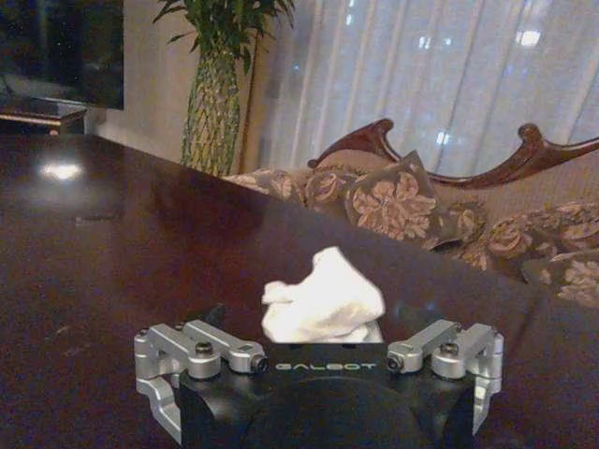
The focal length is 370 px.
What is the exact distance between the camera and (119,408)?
15.8 cm

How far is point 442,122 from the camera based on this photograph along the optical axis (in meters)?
2.09

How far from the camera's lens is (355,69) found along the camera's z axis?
2.30 meters

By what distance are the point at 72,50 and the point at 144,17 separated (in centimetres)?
59.6

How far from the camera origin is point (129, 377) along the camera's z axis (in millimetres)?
175

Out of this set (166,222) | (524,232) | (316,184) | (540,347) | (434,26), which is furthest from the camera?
(434,26)

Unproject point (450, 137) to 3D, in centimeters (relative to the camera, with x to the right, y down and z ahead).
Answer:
(88.4, -50.6, 208.5)

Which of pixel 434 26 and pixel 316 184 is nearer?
pixel 316 184

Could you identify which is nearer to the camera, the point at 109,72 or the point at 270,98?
the point at 109,72

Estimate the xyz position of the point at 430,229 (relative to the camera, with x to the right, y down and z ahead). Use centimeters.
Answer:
(46.4, 1.1, 125.8)

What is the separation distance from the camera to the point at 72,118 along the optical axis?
2120mm

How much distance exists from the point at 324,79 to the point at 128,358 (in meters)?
2.48

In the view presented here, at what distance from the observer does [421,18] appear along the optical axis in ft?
6.67

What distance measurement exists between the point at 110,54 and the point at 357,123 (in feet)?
4.96

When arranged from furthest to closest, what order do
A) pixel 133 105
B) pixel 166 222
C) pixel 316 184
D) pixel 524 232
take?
pixel 133 105
pixel 316 184
pixel 524 232
pixel 166 222

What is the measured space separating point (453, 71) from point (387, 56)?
1.296 ft

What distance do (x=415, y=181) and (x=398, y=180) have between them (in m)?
0.06

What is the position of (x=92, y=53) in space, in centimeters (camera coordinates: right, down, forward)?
(-114.0, -96.7, 202.9)

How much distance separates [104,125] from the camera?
239.9cm

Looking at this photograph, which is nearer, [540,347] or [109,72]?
[540,347]

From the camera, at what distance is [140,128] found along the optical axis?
2595 millimetres

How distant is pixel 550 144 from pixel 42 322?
1.63 m

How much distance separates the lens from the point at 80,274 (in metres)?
0.25
